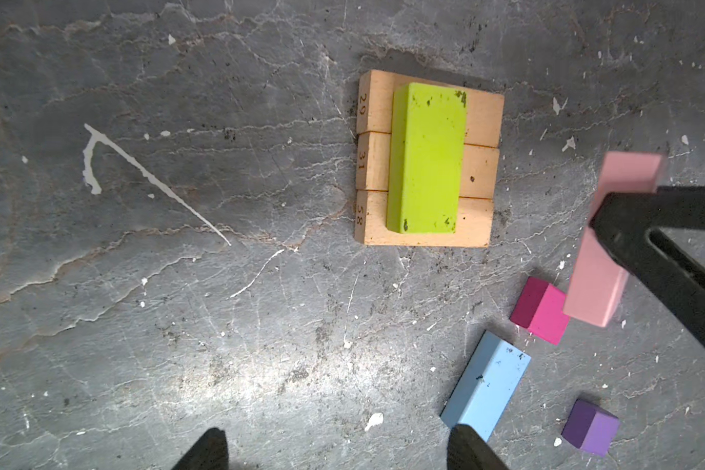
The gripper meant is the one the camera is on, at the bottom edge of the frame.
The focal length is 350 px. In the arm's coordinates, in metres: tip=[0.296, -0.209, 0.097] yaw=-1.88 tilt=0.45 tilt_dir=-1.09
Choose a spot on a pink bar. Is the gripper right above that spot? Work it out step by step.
Pink bar: at (631, 170)
Going straight down, the gripper lands at: (280, 334)
Offset right in the image ≈ 0.108 m
Offset up in the image ≈ 0.072 m
Image right, in the arm's axes = (cos(yaw), sin(yaw)) = (cos(-1.88), sin(-1.88)) = (-0.304, -0.953)
Image up, in the arm's axes = (-sin(yaw), cos(yaw)) = (0.953, -0.304)
Move = offset right * image right + offset up * image up = 0.108 * (-0.304, -0.953) + 0.072 * (0.953, -0.304) = (0.036, -0.125) m
New position = tip + move = (0.296, -0.209) + (0.036, -0.125) = (0.332, -0.334) m
Length of the move = sqrt(0.036^2 + (-0.125)^2) = 0.130 m
Lined up (within 0.02 m)? 0.130 >= 0.02, so no
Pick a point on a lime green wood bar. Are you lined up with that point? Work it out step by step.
Lime green wood bar: at (429, 108)
Going straight down, the gripper lands at: (280, 334)
Offset right in the image ≈ 0.062 m
Offset up in the image ≈ 0.099 m
Image right, in the arm's axes = (cos(yaw), sin(yaw)) = (cos(-1.88), sin(-1.88)) = (-0.304, -0.953)
Image up, in the arm's axes = (-sin(yaw), cos(yaw)) = (0.953, -0.304)
Move = offset right * image right + offset up * image up = 0.062 * (-0.304, -0.953) + 0.099 * (0.953, -0.304) = (0.075, -0.089) m
New position = tip + move = (0.296, -0.209) + (0.075, -0.089) = (0.371, -0.298) m
Length of the move = sqrt(0.075^2 + (-0.089)^2) = 0.116 m
Lined up (within 0.02 m)? 0.116 >= 0.02, so no
